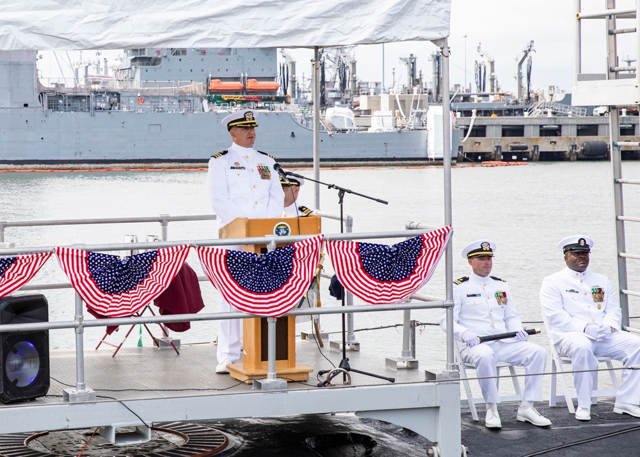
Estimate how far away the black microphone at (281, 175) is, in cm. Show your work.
Opposite edges: (276, 162), (287, 185)
Real span across the view ~ 15.4 cm
Apparent span = sqrt((287 - 276)**2 + (185 - 162)**2) = 25 px
Focal length ~ 1770 px
Distance = focal length * real span / apparent span = 1770 * 15.4 / 25 = 1090.3 cm
